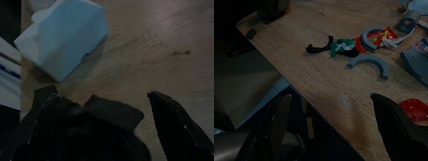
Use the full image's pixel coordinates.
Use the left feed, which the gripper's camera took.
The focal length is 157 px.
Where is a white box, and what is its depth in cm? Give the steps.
Position in the image: (64, 50)
Opposite edges: (34, 62), (92, 1)
Span in the image = √((92 − 34)² + (62 − 1)²) = 84 px
Physical span ≈ 9.7 cm
Depth = focal length × physical span / span in the image = 157 × 9.7 / 84 = 18.1 cm
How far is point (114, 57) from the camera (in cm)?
19.8
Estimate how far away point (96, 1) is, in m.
0.253
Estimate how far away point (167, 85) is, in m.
0.162
